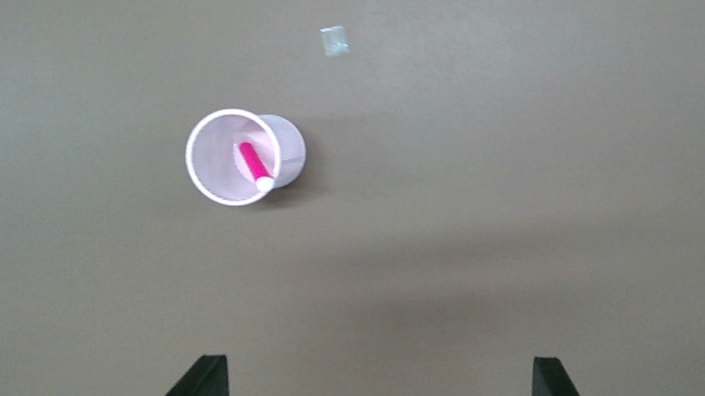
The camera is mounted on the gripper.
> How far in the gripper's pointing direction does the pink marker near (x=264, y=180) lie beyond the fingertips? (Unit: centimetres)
About 31.5 centimetres
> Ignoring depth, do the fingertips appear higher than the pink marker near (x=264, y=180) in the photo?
No
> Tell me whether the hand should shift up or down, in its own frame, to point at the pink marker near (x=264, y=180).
Up
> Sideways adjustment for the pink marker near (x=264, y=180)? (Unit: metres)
0.129 metres left
